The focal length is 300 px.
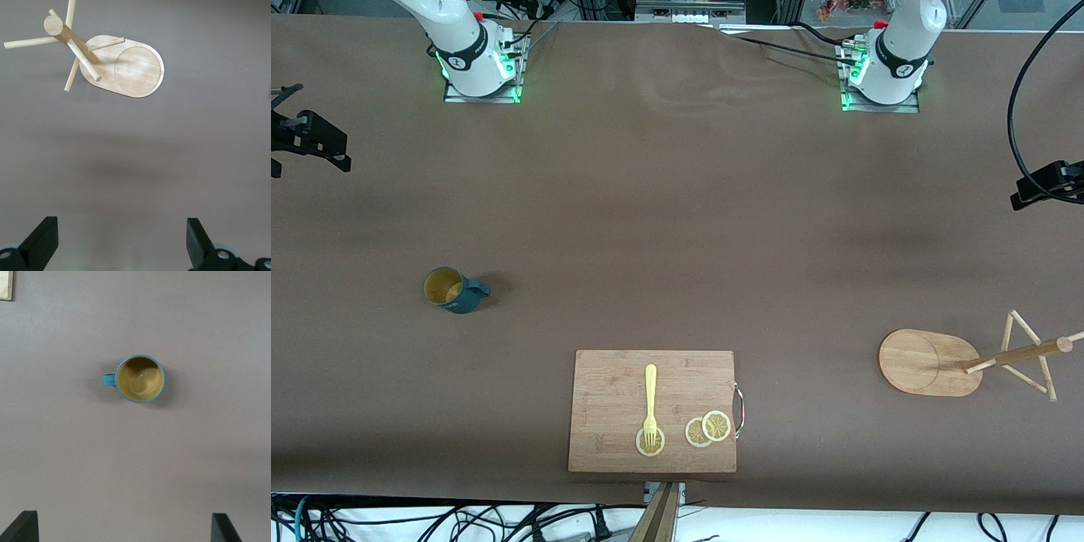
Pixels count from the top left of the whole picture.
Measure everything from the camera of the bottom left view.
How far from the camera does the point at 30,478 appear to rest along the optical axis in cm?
63.0

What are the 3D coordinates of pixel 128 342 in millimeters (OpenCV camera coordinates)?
(-13, -123, 580)

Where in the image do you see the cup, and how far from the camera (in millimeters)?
(140, 378), 586 millimeters

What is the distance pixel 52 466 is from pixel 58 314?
306 mm

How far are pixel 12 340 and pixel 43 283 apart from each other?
0.410 ft

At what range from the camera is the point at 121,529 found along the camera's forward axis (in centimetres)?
63.7

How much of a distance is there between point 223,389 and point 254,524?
0.988 feet

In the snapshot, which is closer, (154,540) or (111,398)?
(111,398)

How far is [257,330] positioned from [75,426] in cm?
40.8

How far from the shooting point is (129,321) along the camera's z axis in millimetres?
574

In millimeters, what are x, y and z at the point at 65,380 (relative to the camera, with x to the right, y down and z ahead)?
(-140, -51, 596)

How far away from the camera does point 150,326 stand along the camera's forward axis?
57.3cm

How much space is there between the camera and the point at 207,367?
22.79 inches

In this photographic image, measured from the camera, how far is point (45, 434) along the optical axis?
2.015 feet

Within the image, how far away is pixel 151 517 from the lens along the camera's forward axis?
629 mm

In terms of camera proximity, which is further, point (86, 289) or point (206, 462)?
point (206, 462)

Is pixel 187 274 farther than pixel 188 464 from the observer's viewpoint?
No

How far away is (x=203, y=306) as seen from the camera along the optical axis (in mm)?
562
